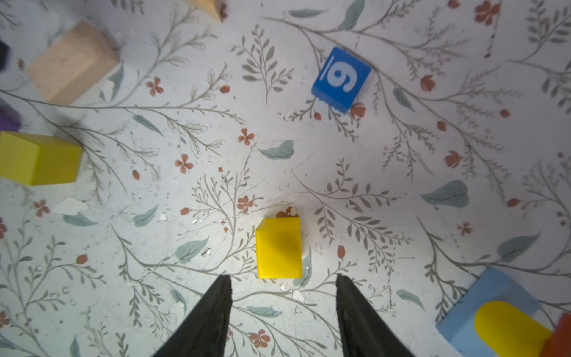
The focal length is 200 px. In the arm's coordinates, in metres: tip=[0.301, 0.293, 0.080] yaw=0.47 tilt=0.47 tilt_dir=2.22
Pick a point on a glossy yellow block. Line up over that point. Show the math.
Glossy yellow block: pixel (278, 247)
Spot straight below the gripper: (286, 257)
Gap right in the image ≈ -0.005 m
Gap up in the image ≈ 0.006 m
Image right, in the arm's axes = (cos(yaw), sin(yaw)) = (cos(0.47), sin(0.47)) = (0.892, 0.453)
Image up, in the arm's axes = (-sin(yaw), cos(yaw)) = (-0.453, 0.892)
Move = gap right × image right + gap up × image up = -0.005 × (0.892, 0.453) + 0.006 × (-0.453, 0.892) = (-0.007, 0.003) m
Goal = tip + move = (0.301, 0.293) + (-0.007, 0.003) = (0.294, 0.296) m
Distance to move = √((-0.007)² + 0.003²) = 0.008 m
Lined up already (within 0.02 m)? 0.008 < 0.02, so yes
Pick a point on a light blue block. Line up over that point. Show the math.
Light blue block: pixel (482, 303)
Spot straight below the gripper: (286, 257)
Gap right in the image ≈ 0.135 m
Gap up in the image ≈ -0.034 m
Image right, in the arm's axes = (cos(yaw), sin(yaw)) = (cos(0.47), sin(0.47)) = (0.892, 0.453)
Image up, in the arm's axes = (-sin(yaw), cos(yaw)) = (-0.453, 0.892)
Move = gap right × image right + gap up × image up = 0.135 × (0.892, 0.453) + (-0.034) × (-0.453, 0.892) = (0.136, 0.031) m
Goal = tip + move = (0.301, 0.293) + (0.136, 0.031) = (0.437, 0.324) m
Distance to move = √(0.136² + 0.031²) = 0.139 m
Lined up already (within 0.02 m)? 0.139 ≥ 0.02, so no
